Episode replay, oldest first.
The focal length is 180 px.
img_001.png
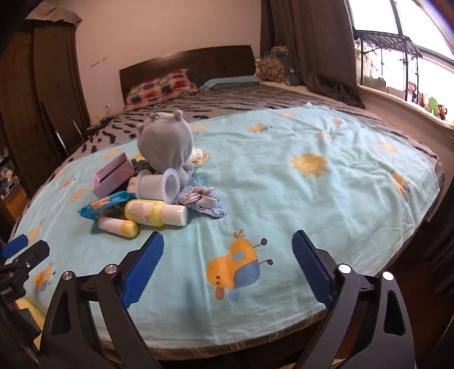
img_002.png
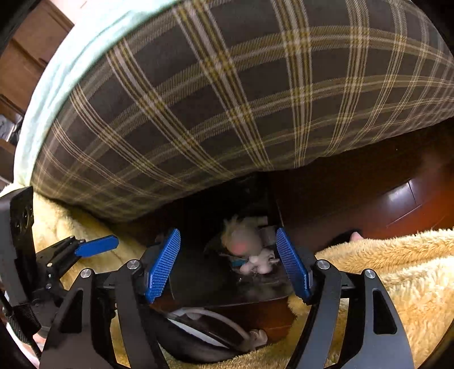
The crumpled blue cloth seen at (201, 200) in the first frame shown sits 0.191 metres from the camera.
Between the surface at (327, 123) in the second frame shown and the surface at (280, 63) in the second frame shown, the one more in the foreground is the surface at (280, 63) in the second frame shown.
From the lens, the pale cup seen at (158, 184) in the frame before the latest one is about 0.203 metres away.
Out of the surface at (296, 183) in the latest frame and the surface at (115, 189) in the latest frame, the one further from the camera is the surface at (296, 183) in the latest frame.
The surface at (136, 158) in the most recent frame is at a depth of 0.115 metres.
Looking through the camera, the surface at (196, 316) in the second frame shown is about 0.354 metres away.
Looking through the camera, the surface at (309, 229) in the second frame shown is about 0.341 metres away.
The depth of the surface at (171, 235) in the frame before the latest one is 0.178 metres.
